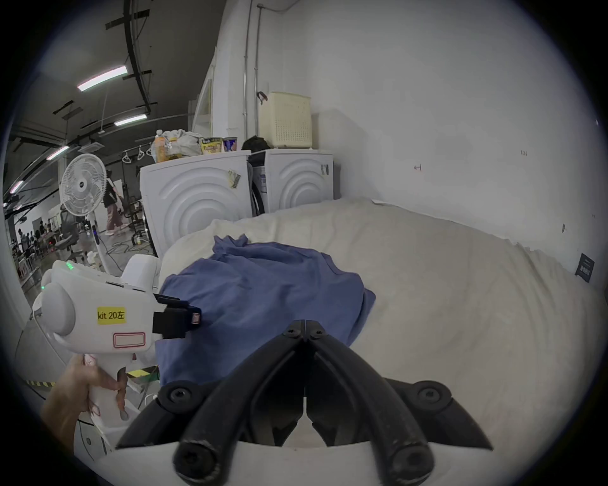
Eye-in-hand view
point (x=368, y=332) distance from viewpoint: 9.1in
farther from viewpoint point (x=427, y=162) vs point (x=326, y=135): point (x=326, y=135)
point (x=152, y=206) camera distance: 24.5in
